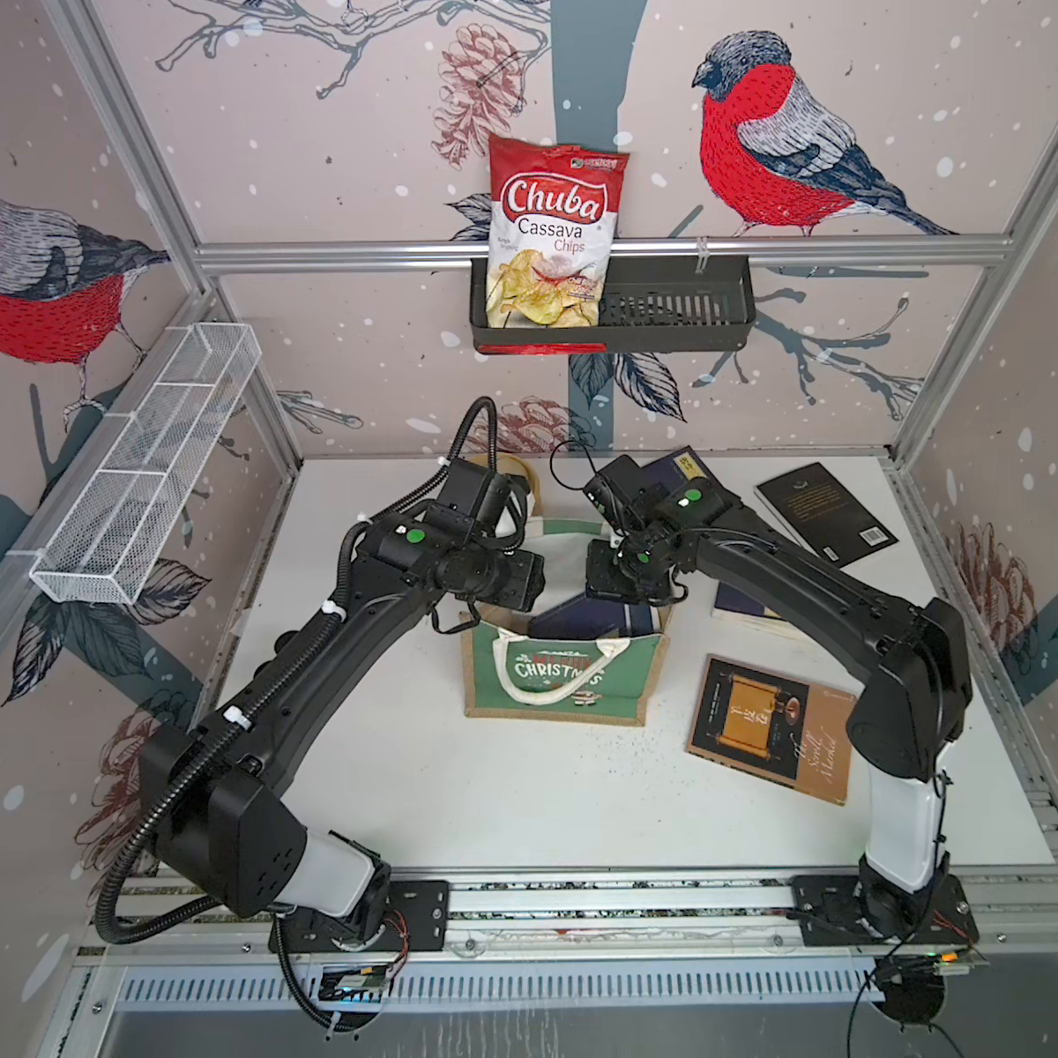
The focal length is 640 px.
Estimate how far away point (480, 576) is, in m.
0.648
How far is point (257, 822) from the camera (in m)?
0.400
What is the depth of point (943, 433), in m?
1.181
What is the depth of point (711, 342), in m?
0.940
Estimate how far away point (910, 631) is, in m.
0.509
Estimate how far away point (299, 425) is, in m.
1.222
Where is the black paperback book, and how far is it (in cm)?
(811, 493), 115.0 cm
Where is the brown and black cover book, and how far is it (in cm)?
(768, 724), 87.8 cm
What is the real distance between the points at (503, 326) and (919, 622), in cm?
63.9
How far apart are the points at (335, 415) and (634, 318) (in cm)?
58.3
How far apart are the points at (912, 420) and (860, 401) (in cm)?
10.7
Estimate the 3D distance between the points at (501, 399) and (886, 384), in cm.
70.5
